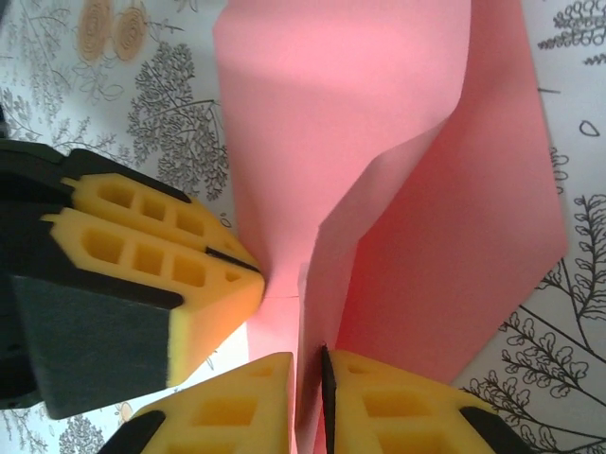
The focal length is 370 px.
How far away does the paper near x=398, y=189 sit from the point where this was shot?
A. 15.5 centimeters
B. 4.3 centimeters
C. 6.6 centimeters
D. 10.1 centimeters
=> D
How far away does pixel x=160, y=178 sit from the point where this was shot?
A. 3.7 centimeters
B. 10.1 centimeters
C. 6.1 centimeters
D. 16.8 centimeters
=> D
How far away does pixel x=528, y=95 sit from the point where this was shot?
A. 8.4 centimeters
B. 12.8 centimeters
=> A
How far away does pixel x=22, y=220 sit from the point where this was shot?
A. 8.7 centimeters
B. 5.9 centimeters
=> A
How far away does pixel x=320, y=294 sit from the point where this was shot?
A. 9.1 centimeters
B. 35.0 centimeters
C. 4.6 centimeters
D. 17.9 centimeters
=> A
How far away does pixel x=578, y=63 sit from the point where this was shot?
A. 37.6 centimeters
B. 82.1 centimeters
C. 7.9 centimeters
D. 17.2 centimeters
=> C
